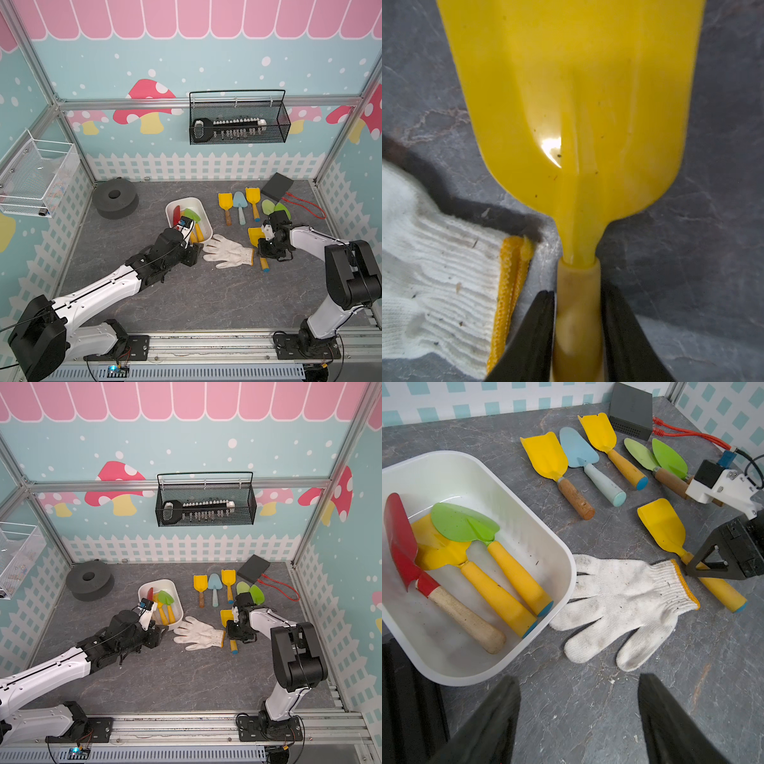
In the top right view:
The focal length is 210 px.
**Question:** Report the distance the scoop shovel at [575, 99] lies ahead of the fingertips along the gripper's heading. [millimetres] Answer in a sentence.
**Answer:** The axial distance from the jaws to the scoop shovel at [575, 99] is 16 mm.

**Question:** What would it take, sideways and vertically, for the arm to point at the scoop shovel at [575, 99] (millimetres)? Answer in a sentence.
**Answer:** To point right at the scoop shovel at [575, 99], I need to shift 2 mm left and 79 mm up.

